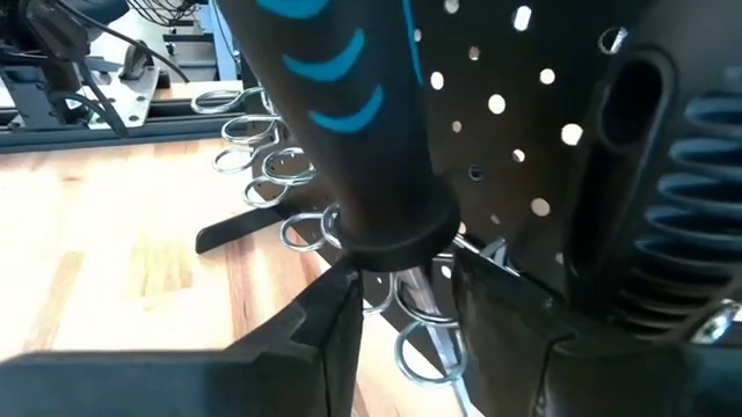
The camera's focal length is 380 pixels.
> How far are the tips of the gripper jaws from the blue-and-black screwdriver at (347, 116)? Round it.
0.06 meters in a straight line.
